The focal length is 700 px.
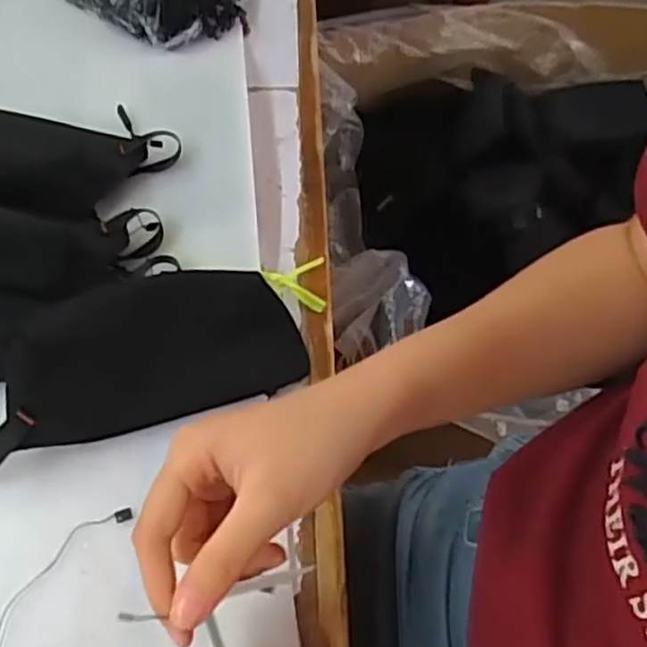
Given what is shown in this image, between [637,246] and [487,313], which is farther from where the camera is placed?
[637,246]

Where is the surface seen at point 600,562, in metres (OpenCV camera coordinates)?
(0.115, 0.102, 0.318)

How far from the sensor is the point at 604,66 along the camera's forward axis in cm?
105.4

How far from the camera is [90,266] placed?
0.472m

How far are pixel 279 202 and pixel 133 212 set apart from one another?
12.2 cm

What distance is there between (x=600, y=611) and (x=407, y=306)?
38.8 cm

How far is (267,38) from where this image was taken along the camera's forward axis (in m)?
0.671

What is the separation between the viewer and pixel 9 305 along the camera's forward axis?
465mm

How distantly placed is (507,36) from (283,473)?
2.911ft

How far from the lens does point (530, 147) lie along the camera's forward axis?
997 mm

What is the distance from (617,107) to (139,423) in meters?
0.866

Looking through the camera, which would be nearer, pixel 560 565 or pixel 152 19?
pixel 560 565

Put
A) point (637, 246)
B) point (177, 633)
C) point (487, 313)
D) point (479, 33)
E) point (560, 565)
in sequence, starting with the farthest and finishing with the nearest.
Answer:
point (479, 33) → point (637, 246) → point (487, 313) → point (560, 565) → point (177, 633)

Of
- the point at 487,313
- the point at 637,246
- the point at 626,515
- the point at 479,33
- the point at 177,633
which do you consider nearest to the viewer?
the point at 177,633

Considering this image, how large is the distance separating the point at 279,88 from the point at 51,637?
1.578ft

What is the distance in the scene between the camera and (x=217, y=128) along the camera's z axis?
1.880ft

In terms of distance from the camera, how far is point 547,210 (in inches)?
37.51

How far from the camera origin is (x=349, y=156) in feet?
3.067

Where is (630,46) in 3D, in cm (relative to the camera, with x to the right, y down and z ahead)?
(41.0, -37.8, 104.6)

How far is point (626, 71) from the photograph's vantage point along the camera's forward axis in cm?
106.6

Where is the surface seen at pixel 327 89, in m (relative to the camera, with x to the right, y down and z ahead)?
(0.001, -0.279, 0.855)

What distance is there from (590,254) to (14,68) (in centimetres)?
50.8

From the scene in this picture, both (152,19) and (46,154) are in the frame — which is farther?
(152,19)
